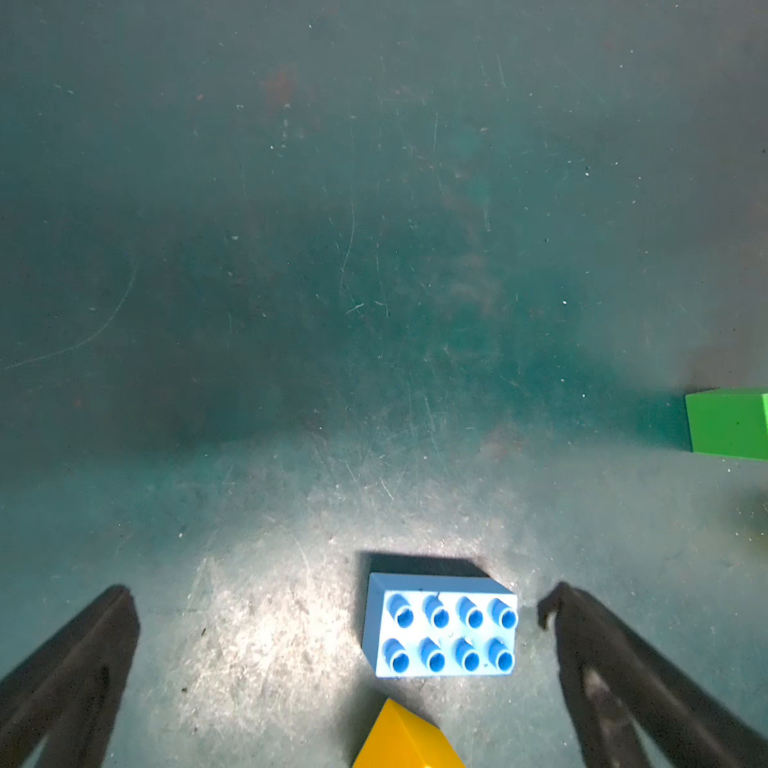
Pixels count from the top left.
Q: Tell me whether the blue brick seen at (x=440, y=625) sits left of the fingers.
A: No.
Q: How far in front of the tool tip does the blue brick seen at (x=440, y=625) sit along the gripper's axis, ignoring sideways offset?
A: About 5.0 cm.
